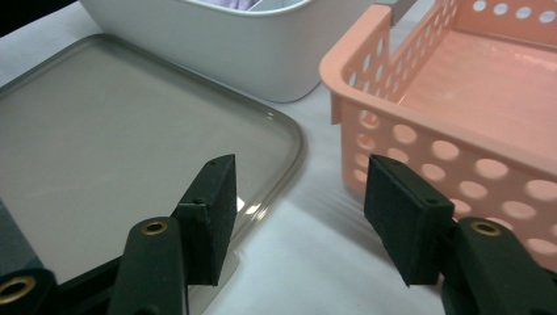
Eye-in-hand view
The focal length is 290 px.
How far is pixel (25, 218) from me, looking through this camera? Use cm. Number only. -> 19.5
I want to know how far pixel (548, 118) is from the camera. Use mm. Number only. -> 183
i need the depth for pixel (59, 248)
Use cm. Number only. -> 17.8
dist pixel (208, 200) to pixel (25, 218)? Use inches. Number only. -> 7.9
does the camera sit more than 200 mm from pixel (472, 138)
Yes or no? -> no
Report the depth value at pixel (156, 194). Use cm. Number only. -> 19.2
